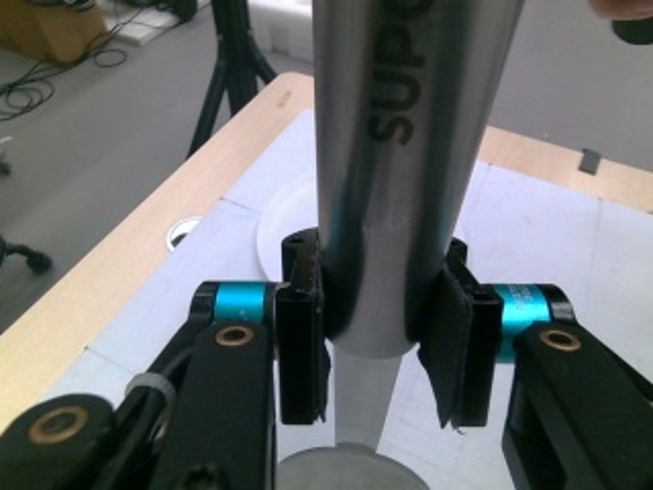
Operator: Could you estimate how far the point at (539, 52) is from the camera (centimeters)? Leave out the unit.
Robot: 197
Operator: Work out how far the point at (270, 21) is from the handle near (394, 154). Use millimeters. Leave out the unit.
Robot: 2008
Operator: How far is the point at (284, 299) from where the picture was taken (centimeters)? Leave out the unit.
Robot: 8
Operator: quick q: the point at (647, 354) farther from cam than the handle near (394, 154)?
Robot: yes
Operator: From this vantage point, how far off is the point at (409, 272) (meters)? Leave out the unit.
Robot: 0.08
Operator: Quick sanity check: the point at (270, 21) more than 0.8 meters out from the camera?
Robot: yes
